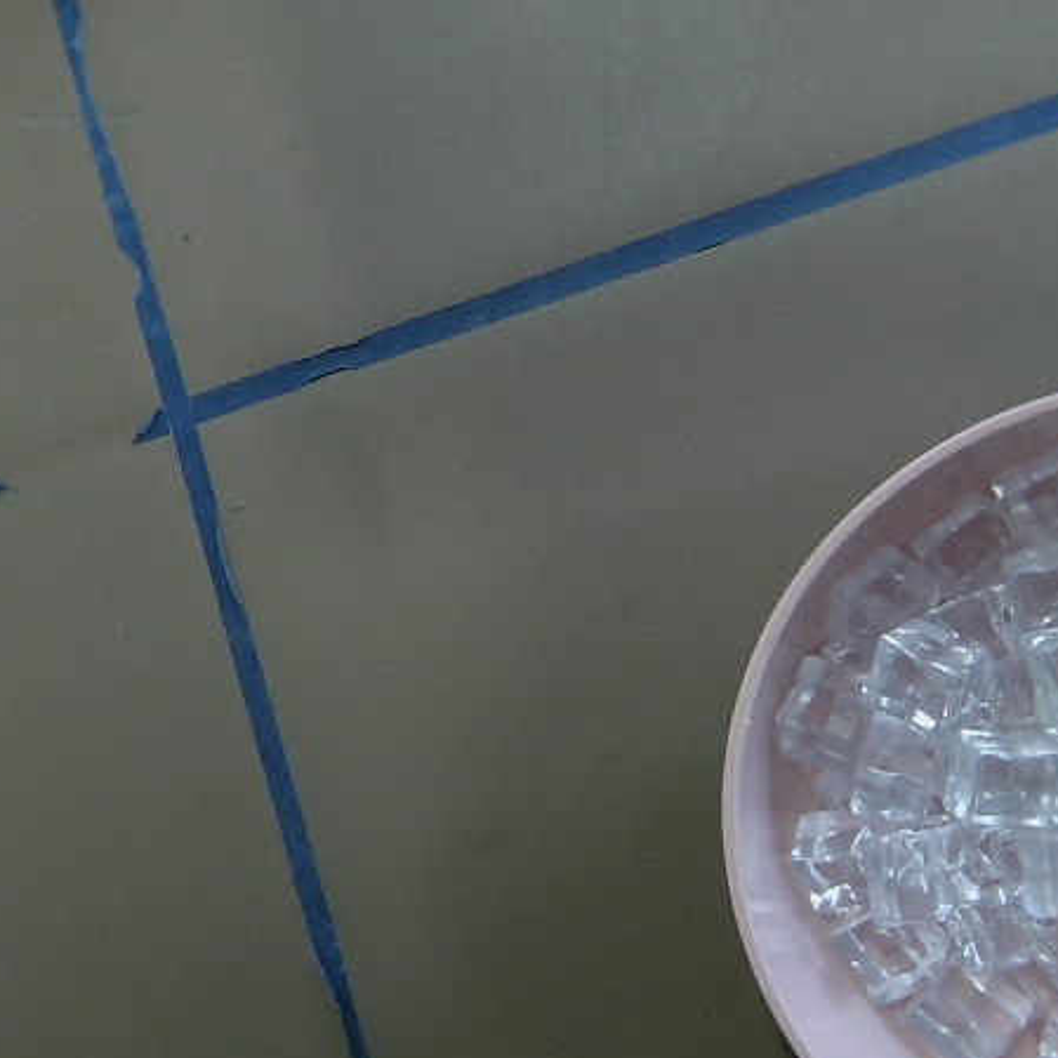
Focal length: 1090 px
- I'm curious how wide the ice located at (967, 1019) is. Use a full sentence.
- In reality, the ice located at (967, 1019) is 26 mm wide.
